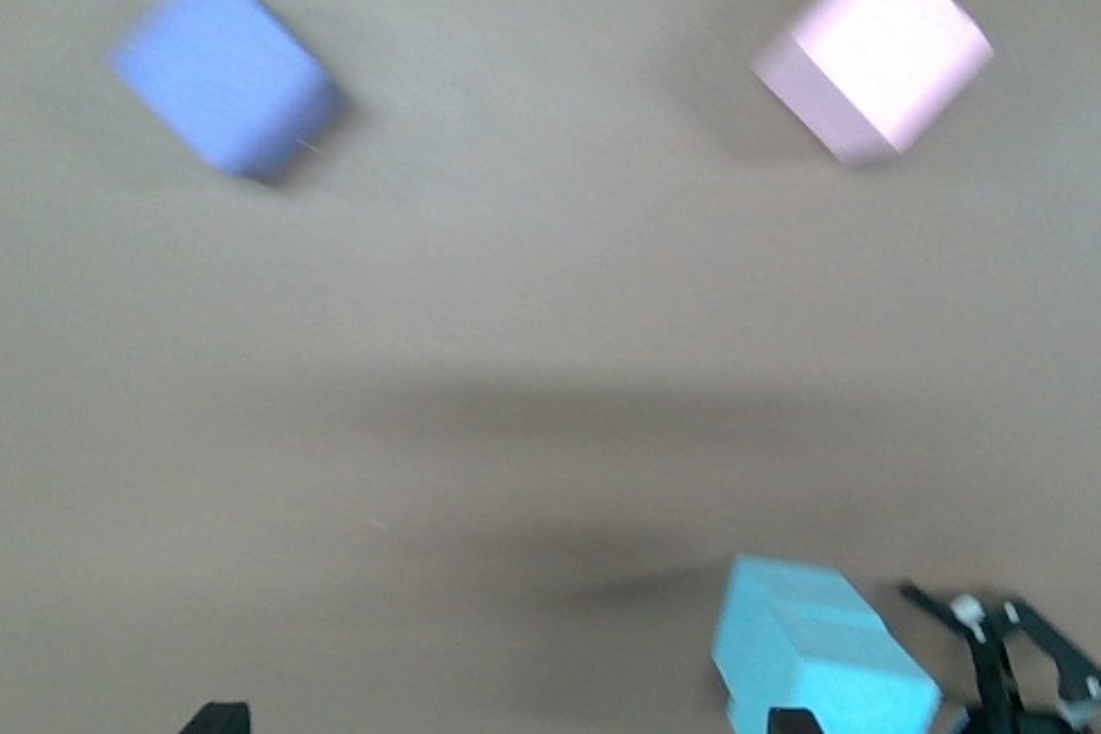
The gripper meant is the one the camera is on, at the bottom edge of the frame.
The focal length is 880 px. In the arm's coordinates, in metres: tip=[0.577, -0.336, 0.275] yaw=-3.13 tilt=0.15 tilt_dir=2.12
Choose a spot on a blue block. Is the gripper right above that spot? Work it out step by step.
Blue block: at (802, 645)
Going straight down, the gripper lands at: (502, 400)
Gap right in the image ≈ 0.121 m
Gap up in the image ≈ -0.087 m
Image right, in the arm's axes = (cos(yaw), sin(yaw)) = (cos(-3.13), sin(-3.13)) = (-1.000, -0.012)
Image up, in the arm's axes = (-sin(yaw), cos(yaw)) = (0.012, -1.000)
Move = gap right × image right + gap up × image up = 0.121 × (-1.000, -0.012) + (-0.087) × (0.012, -1.000) = (-0.122, 0.086) m
Target = tip + move = (0.577, -0.336) + (-0.122, 0.086) = (0.455, -0.250) m
Length of the move = √((-0.122)² + 0.086²) = 0.149 m
Lined up (within 0.02 m)? 0.149 ≥ 0.02, so no
